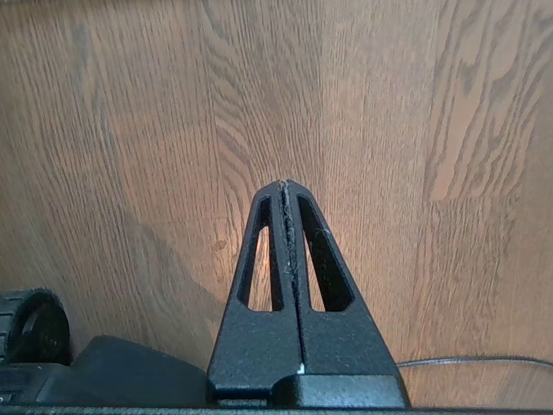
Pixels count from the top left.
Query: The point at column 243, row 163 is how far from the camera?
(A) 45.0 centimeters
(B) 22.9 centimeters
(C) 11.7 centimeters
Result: A
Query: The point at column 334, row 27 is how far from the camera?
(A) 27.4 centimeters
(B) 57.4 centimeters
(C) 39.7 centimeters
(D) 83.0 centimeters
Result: C
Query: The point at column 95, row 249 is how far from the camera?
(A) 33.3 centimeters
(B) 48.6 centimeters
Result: B
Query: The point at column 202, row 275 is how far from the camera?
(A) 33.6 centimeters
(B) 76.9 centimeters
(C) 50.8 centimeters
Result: C
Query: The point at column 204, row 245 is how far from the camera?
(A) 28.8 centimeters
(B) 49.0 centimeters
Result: B
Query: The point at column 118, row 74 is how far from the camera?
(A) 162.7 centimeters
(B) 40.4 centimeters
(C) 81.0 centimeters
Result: B
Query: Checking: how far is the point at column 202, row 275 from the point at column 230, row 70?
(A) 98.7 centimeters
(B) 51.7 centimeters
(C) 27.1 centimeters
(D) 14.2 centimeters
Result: C
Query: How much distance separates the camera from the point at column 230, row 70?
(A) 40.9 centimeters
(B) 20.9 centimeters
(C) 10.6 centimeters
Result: A
